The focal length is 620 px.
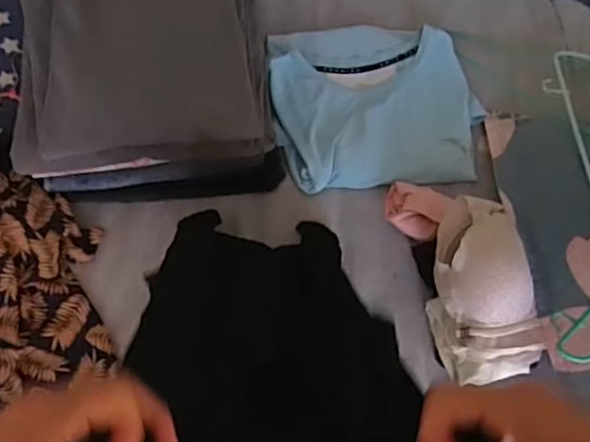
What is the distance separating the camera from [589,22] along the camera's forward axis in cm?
91.6

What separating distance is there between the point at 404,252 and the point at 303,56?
0.301m

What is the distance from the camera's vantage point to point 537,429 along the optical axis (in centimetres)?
28.2

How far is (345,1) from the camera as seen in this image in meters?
0.919

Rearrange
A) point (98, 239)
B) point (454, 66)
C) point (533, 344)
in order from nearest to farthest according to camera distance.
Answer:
point (533, 344), point (98, 239), point (454, 66)

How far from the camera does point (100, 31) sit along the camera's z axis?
2.381ft

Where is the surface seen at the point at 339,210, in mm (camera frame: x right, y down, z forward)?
(58, -13, 811)

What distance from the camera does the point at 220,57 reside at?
0.745m

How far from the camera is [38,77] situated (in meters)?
0.729

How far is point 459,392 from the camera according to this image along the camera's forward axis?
0.302 meters

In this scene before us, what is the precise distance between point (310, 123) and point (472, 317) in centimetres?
31.8

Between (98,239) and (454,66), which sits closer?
(98,239)

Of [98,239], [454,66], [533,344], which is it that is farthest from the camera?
[454,66]

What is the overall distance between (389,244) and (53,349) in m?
0.432

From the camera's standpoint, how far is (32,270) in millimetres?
741

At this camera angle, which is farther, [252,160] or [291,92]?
[291,92]

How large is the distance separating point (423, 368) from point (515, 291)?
146mm

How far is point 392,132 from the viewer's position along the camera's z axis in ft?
2.661

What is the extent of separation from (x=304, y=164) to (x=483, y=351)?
31.3 centimetres

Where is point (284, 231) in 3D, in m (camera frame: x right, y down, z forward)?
(-0.013, 0.012, 0.786)

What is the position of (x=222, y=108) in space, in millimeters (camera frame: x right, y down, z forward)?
(-85, -132, 724)

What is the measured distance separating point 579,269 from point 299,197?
13.24 inches

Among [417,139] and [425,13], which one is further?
[425,13]
